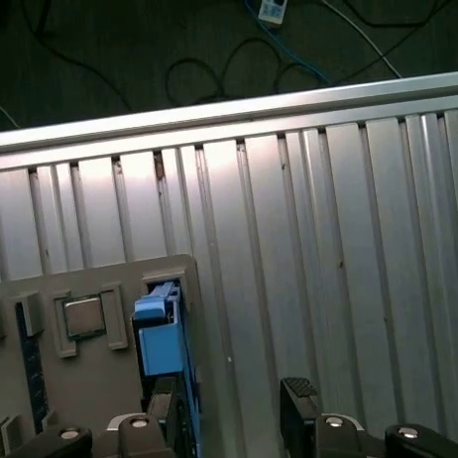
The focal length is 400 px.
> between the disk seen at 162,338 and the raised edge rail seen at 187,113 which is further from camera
The farther one is the raised edge rail.
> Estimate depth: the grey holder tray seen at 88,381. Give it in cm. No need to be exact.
About 37 centimeters from the camera.
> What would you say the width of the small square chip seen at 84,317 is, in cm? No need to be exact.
Roughly 3 centimeters.
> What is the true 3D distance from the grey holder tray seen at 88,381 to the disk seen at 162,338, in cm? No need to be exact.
Around 19 centimeters, point to point.
